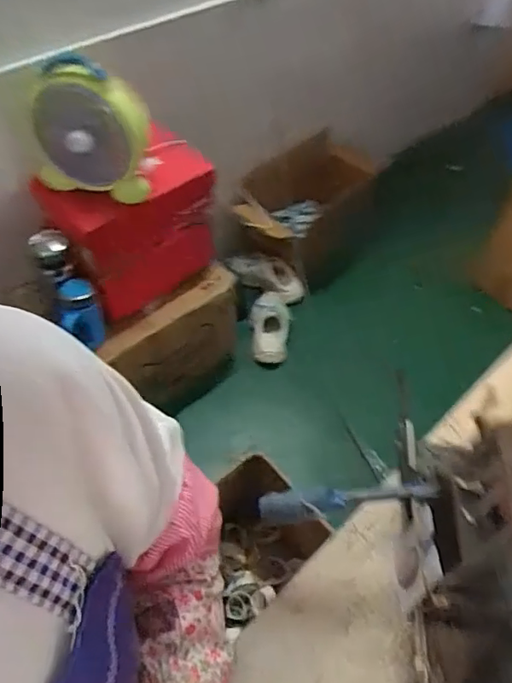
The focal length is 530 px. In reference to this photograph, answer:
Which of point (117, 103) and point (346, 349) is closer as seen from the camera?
point (117, 103)

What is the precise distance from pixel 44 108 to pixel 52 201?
187 mm

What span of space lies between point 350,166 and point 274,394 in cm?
85.0

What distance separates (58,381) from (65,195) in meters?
0.943

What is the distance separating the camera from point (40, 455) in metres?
0.260

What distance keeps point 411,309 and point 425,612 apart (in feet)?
3.804

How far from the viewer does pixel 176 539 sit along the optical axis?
360mm

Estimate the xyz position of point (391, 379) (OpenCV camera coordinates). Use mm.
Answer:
(385, 108, 1512)

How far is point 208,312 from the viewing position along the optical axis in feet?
4.203

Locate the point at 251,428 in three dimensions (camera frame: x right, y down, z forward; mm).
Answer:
(-14, 253, 1553)

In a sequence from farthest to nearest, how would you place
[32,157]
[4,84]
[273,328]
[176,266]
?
[273,328], [176,266], [32,157], [4,84]

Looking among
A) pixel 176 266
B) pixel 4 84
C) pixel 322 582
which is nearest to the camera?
pixel 322 582

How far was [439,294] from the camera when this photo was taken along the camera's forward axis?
1.501 meters

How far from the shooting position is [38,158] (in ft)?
3.421

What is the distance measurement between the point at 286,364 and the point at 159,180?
25.93 inches

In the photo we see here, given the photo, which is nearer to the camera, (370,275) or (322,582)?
(322,582)

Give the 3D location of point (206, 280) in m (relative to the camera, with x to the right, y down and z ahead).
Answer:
(-0.120, -0.149, 1.301)

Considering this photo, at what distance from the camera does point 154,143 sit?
113.9 cm

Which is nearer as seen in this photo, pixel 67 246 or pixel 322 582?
pixel 322 582

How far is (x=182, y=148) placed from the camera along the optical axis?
116.5cm

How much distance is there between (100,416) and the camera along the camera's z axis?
0.853ft

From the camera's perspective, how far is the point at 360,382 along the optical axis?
1538mm

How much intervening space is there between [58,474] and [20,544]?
0.038 meters
